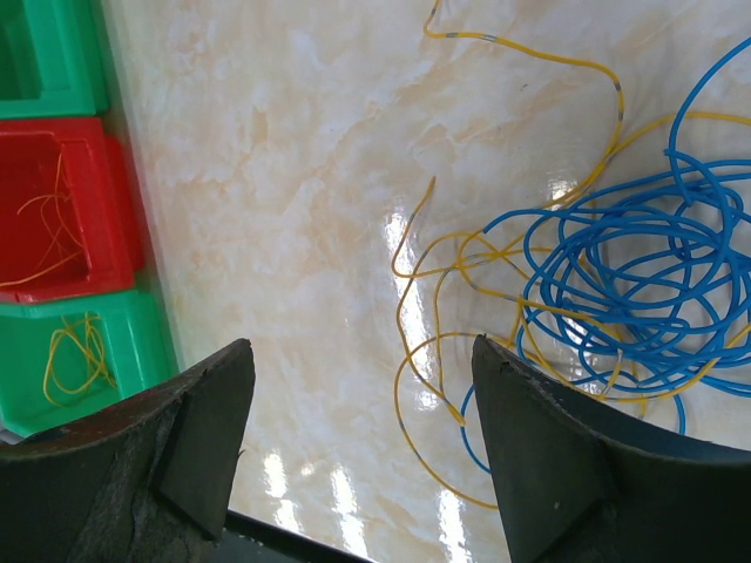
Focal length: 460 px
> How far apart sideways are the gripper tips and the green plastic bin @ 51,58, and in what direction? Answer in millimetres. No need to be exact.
The arm's lateral step to align the jaws with the green plastic bin @ 51,58 is 206 mm left.
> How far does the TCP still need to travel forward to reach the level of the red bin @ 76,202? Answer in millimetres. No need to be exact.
The red bin @ 76,202 lies ahead of the gripper tips, along the gripper axis, by 166 mm.
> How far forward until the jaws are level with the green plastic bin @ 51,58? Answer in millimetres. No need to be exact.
Along the gripper's pointing direction, the green plastic bin @ 51,58 lies ahead of the fingertips by 223 mm.
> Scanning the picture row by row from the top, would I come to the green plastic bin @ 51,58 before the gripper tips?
Yes.
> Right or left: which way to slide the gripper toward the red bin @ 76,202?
Aligning the TCP with the red bin @ 76,202 requires a shift to the left.
